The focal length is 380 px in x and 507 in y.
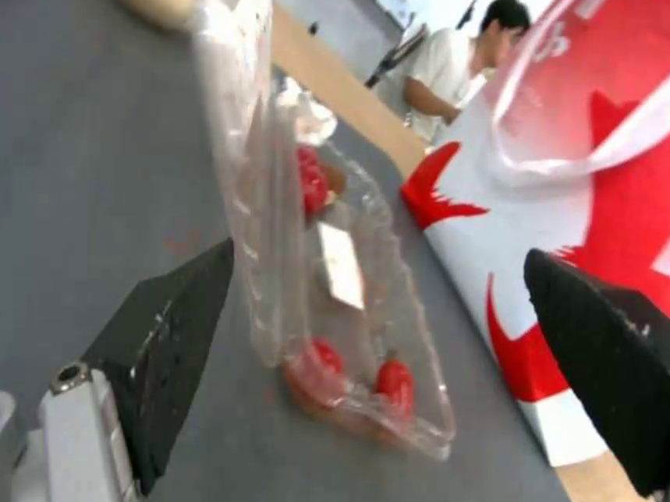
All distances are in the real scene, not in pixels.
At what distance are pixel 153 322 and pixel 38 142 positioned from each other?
11.6 cm

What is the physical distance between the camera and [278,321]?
7.22 inches

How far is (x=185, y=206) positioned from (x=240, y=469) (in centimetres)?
10.3

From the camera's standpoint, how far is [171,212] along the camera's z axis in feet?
0.599

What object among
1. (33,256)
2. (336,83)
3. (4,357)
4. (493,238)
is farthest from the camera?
(336,83)

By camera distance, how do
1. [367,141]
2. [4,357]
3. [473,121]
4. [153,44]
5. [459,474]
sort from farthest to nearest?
[367,141]
[473,121]
[153,44]
[459,474]
[4,357]

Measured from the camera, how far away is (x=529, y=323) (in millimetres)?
320

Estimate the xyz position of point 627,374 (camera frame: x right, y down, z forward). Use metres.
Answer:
(0.065, 0.020, 0.080)

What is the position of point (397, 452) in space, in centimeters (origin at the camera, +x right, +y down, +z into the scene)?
(3.3, 8.0, 19.7)

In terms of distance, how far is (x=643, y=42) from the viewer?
0.263 meters

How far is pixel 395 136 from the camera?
0.676 meters

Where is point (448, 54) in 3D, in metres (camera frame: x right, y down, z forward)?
(0.604, -0.780, 1.991)

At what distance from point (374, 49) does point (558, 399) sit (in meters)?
3.226

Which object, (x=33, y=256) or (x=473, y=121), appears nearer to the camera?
(x=33, y=256)

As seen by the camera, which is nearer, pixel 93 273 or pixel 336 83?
pixel 93 273

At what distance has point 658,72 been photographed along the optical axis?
255mm

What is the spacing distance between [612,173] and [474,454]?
0.188 meters

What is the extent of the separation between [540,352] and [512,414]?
48 millimetres

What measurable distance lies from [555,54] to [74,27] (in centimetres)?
35.1

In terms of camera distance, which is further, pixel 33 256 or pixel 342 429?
pixel 342 429

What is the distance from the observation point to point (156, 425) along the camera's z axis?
0.269 feet

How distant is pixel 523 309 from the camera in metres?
0.324

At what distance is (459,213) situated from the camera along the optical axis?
398mm
